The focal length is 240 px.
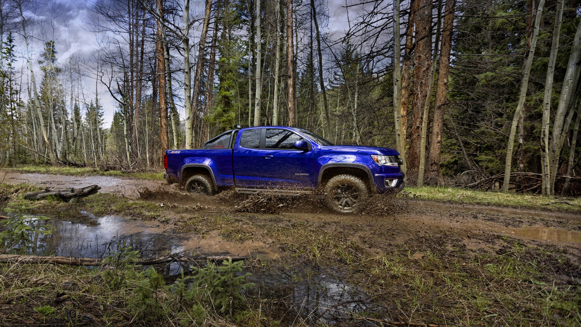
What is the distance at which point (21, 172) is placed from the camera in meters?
13.1

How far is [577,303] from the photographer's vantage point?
191cm

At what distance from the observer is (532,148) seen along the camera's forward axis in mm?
9930

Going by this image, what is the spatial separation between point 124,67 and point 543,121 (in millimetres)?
18696

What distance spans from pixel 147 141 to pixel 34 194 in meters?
16.3

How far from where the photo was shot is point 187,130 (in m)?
9.41

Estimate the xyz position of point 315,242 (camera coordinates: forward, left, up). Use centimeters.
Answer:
(342, -35, -112)

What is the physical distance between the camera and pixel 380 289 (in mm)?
2342

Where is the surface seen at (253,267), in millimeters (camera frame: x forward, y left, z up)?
(2746, 424, -1186)

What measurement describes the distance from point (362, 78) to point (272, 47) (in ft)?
28.6

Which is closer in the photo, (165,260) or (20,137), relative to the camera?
(165,260)

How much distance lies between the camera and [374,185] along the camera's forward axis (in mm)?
4805

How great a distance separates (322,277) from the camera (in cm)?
258

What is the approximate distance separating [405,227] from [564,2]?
10.5 meters

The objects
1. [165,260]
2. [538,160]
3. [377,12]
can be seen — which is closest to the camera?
[165,260]

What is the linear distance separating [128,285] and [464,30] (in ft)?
38.3

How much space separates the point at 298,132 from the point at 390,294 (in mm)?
3872

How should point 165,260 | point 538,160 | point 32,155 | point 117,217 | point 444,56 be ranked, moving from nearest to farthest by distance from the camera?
1. point 165,260
2. point 117,217
3. point 444,56
4. point 538,160
5. point 32,155

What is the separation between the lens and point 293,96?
473 inches

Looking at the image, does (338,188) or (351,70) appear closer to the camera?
(338,188)

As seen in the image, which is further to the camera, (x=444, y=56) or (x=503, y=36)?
(x=503, y=36)

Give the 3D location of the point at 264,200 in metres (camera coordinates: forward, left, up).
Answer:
(5.36, 0.59, -0.82)

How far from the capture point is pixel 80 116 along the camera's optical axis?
2677 cm
